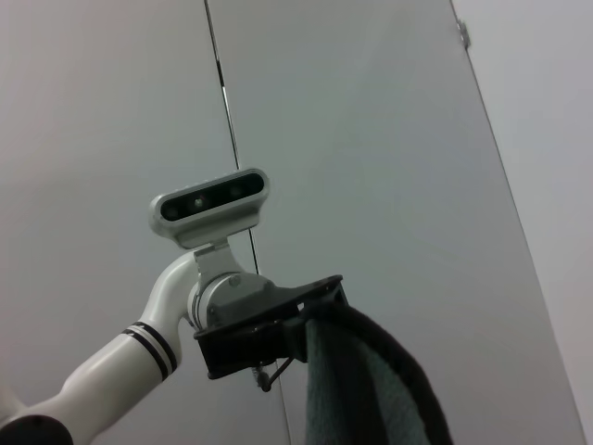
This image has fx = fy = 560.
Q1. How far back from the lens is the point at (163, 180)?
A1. 78.7 cm

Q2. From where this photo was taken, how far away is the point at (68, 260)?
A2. 73.7 cm

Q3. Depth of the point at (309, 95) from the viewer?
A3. 85.9 cm

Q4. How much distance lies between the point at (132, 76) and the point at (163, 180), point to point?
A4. 16.8 cm

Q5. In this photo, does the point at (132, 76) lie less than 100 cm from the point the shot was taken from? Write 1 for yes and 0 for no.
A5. 1

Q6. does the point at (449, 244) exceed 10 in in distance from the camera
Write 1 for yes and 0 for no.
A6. 1

